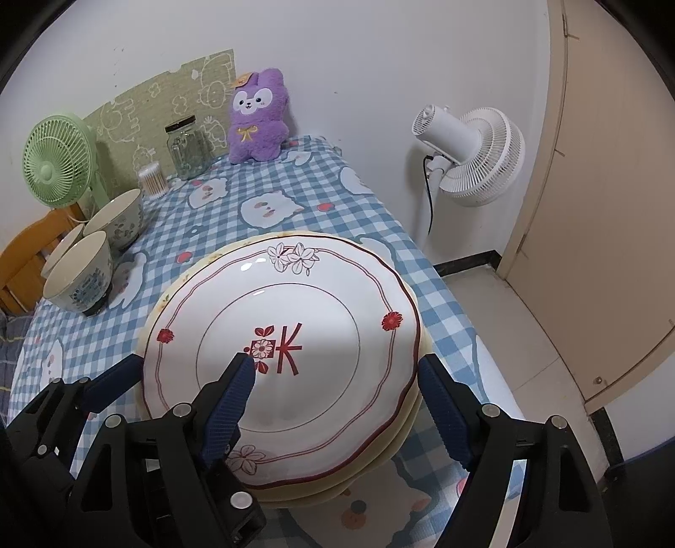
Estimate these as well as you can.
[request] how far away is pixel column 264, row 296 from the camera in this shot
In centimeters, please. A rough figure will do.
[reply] About 19cm.
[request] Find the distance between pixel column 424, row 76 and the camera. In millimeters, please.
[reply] The camera is 502mm from pixel column 424, row 76.
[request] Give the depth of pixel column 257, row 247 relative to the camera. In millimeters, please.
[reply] Approximately 204mm.
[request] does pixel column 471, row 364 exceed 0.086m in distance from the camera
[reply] yes
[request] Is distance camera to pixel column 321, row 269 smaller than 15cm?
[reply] no
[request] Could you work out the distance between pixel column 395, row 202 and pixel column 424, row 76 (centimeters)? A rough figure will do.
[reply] approx 43cm
